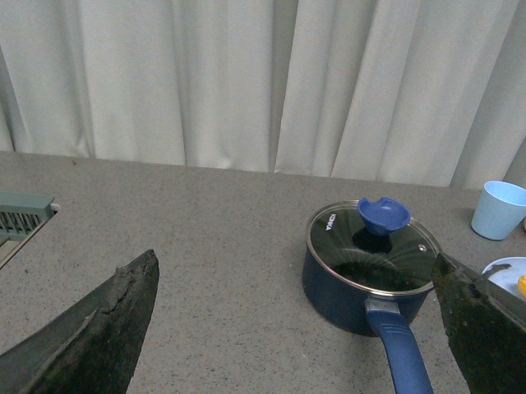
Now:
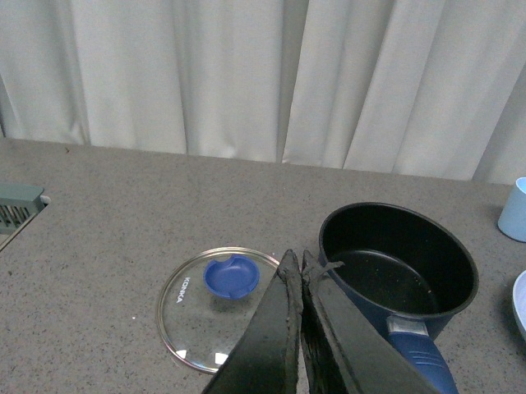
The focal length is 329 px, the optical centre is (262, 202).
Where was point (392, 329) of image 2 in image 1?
[369, 309]
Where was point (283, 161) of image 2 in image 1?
[275, 171]
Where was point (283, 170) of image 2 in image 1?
[275, 179]
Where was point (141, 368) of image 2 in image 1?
[148, 351]
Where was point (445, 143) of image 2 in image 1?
[423, 152]
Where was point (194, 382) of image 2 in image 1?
[195, 362]
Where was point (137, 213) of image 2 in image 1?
[141, 218]
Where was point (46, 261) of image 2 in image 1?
[58, 261]
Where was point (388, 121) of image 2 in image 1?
[370, 132]
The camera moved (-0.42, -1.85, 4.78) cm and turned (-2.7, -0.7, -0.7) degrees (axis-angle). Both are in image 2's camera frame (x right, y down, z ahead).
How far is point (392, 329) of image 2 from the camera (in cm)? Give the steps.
Same point in image 1: (369, 309)
Lens distortion: small
With the camera's turn undone = (369, 309) rotated by (2.7, 0.7, 0.7) degrees = (371, 294)
Parallax in y = 294 - 329 = -35 px
Pixels from centre = 294 - 202 = 92 px
Depth = (focal length · move down - pixels from centre · move ahead) / parallax = (329 · (-1.85) - 92 · 4.78) / (-35) = (-608.65 - 439.76) / (-35) = -1048.41 / (-35) = 30.0 cm
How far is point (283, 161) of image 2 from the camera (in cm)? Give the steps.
Same point in image 1: (275, 171)
Lens distortion: small
With the camera's turn undone = (275, 171) rotated by (2.7, 0.7, 0.7) degrees = (280, 155)
Parallax in y = 155 - 161 = -6 px, too small to triangulate
Estimated depth ≈ 66.3 cm
